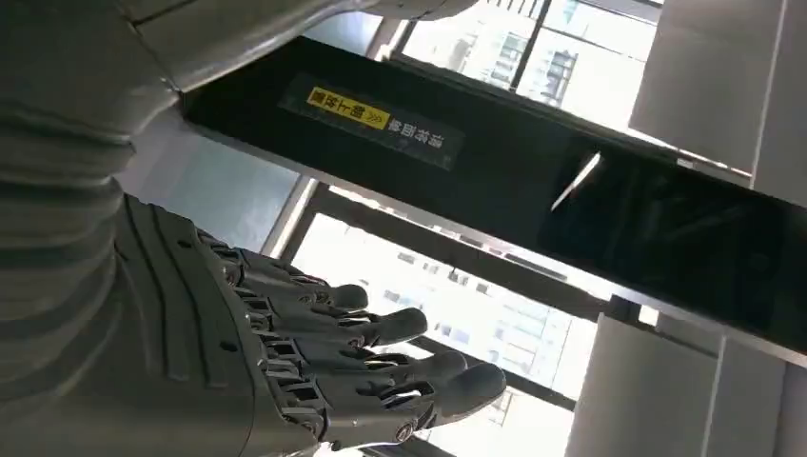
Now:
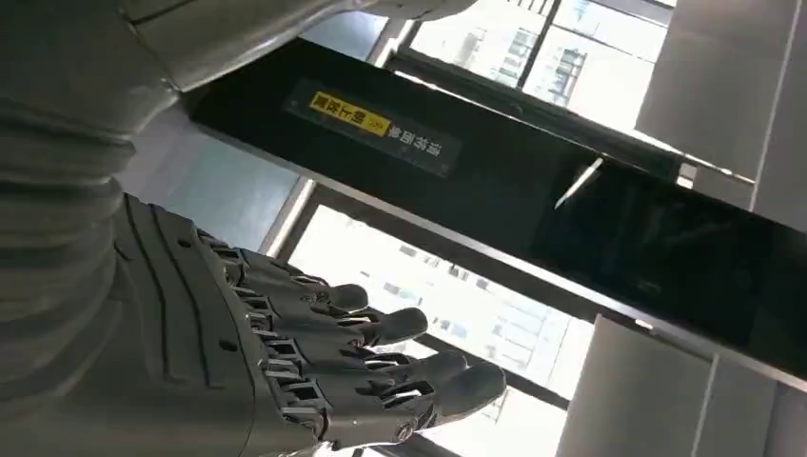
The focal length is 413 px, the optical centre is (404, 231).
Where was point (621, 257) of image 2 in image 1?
[632, 244]
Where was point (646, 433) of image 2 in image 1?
[654, 432]
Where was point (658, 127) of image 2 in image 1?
[652, 123]
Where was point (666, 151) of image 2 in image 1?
[661, 147]
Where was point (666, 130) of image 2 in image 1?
[661, 127]
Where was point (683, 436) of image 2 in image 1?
[692, 434]
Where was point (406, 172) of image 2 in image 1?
[408, 165]
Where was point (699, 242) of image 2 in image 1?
[710, 226]
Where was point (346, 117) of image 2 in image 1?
[345, 112]
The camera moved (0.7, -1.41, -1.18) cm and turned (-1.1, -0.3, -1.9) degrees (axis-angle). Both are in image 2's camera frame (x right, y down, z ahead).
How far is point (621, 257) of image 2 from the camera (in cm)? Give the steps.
In image 1: (632, 244)
Lens distortion: small
Corrected for the turn = (632, 244) rotated by (1.1, 0.3, 1.9) degrees = (634, 244)
Parallax in x = 634 - 621 = 13 px
Pixels from centre = 634 - 404 = 230 px
Depth = (focal length * move right - pixels from centre * move ahead) / parallax = (413 * 0.7 - 230 * (-1.18)) / 13 = (289.1 - (-271.4)) / 13 = 560.5 / 13 = 43.1 cm
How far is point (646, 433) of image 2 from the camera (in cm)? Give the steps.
In image 1: (654, 432)
Lens distortion: small
Corrected for the turn = (654, 432) rotated by (1.1, 0.3, 1.9) degrees = (648, 431)
Parallax in x = 648 - 646 = 2 px, too small to triangulate
Depth by eye: about 225.0 cm
